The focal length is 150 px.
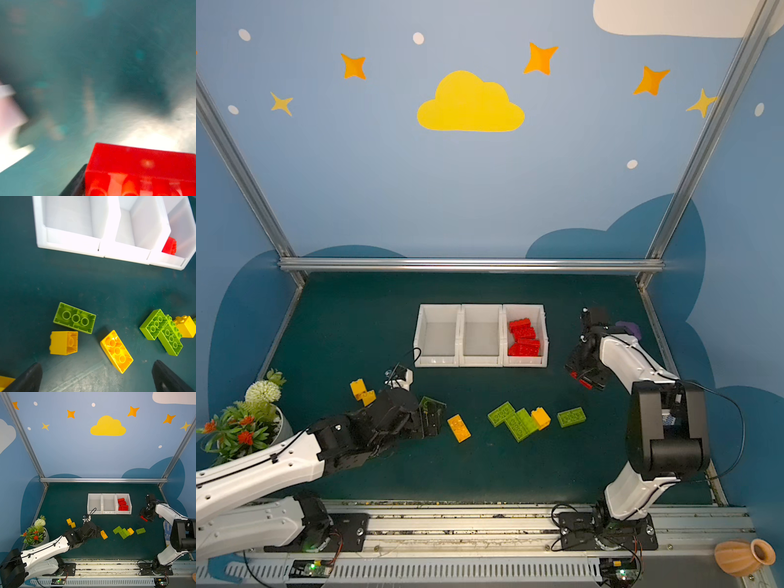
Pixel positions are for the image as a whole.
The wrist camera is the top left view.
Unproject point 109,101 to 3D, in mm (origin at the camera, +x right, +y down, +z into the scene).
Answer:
(12, 2, 140)

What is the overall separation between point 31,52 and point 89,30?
0.195 ft

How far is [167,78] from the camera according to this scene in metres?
0.12

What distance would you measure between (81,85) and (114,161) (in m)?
0.08

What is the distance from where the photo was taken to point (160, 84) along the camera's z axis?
118 mm

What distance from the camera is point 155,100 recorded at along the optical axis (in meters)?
0.12

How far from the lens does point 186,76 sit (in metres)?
0.11

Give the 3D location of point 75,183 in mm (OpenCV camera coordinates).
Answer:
(-9, 37, 76)

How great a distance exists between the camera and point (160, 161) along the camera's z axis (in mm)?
73

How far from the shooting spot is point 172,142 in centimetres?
13.0

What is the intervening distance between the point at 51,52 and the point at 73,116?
0.196 feet

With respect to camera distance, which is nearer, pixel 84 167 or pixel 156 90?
pixel 84 167

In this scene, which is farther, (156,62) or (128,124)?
(128,124)

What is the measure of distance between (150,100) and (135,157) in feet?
0.20

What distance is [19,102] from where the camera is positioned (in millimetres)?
175

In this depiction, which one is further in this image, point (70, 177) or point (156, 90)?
point (70, 177)

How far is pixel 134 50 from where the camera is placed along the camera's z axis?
0.391 ft

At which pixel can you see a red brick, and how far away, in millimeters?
(144, 165), 73 millimeters
